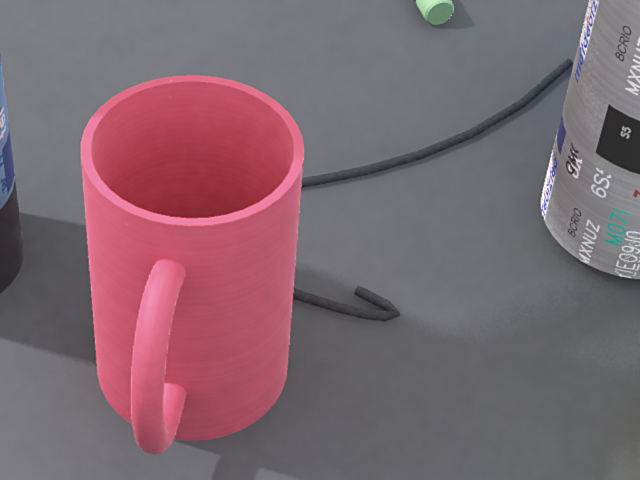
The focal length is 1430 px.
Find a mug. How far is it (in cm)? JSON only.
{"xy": [192, 261], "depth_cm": 43.1}
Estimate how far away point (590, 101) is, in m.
0.52
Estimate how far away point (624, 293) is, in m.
0.56
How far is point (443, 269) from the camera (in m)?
0.56
